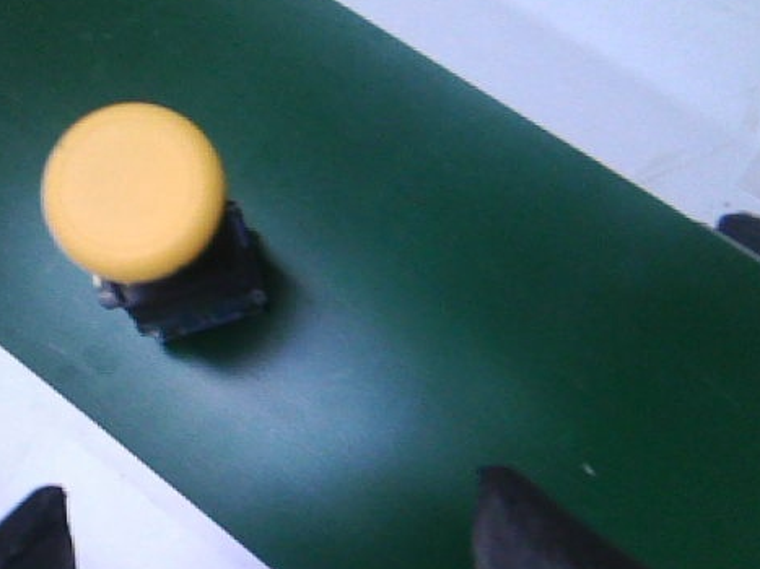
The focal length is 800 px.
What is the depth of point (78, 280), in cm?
23.8
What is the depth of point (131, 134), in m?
0.159
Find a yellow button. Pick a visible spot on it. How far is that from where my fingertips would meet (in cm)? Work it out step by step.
Where the fingertips would meet: at (285, 541), depth ≈ 11.7 cm
Yellow button: at (134, 184), depth ≈ 15.7 cm
Forward = object depth - fingertip depth = 15.7 - 11.7 = 4.0 cm
Right of the fingertips ≈ -2.8 cm
Down from the fingertips ≈ -5.9 cm
Straight-line distance = √(forward² + right² + down²) = √(4.0² + (-2.8)² + (-5.9)²) = 7.7 cm
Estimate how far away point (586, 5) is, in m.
0.314
